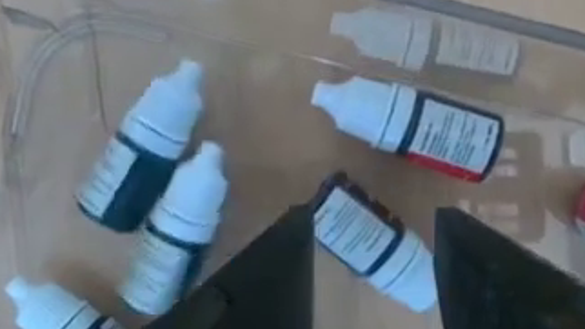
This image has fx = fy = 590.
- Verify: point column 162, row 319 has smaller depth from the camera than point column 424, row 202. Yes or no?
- Yes.
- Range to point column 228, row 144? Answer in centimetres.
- About 16.6 cm.
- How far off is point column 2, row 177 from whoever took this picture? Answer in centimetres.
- About 17.3 cm.
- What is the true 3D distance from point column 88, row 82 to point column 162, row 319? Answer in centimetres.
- About 11.6 cm.
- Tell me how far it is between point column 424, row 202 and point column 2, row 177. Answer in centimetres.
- About 12.0 cm.
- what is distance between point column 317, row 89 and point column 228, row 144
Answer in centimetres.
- About 3.0 cm.
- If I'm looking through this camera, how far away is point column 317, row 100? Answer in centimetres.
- About 15.6 cm.
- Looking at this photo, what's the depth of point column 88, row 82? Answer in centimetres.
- About 16.8 cm.
